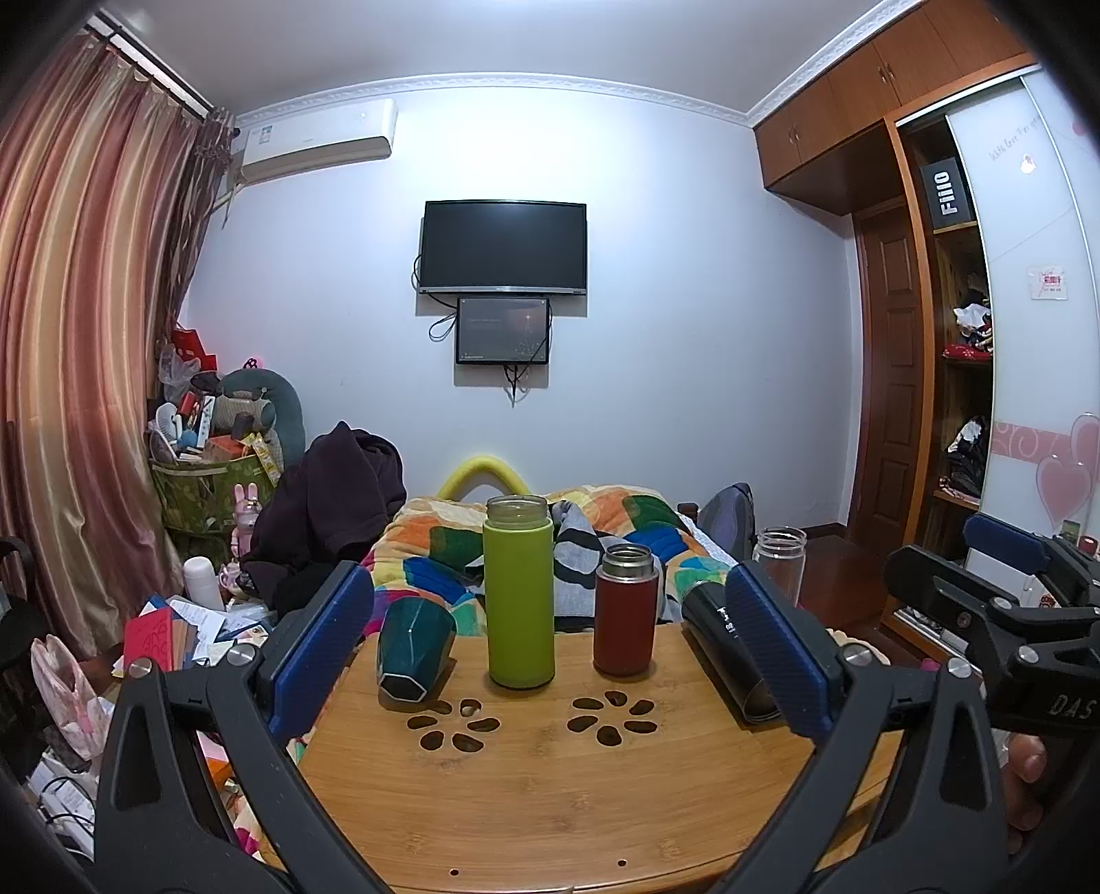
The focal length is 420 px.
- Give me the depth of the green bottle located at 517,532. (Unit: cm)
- Around 34.0 cm.
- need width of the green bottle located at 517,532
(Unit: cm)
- I'd say 5.9 cm.
